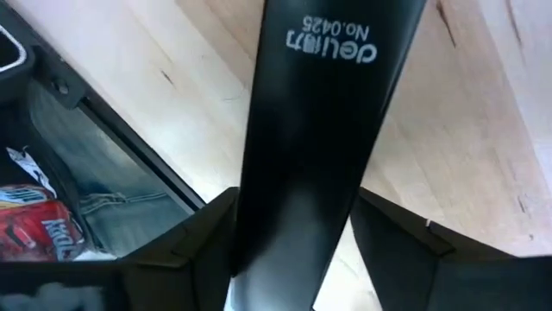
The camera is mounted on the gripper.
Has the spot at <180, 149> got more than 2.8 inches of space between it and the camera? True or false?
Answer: true
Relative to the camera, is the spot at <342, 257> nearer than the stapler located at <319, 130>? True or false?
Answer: false
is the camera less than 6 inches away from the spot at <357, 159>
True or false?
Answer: true
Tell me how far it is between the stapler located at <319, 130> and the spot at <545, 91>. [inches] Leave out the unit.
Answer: 2.5
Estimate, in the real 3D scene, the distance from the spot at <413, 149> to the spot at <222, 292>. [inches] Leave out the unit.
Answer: 3.1
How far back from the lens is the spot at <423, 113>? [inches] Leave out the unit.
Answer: 3.5
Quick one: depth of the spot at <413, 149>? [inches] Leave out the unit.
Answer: 3.9
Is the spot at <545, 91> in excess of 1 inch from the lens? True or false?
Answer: true
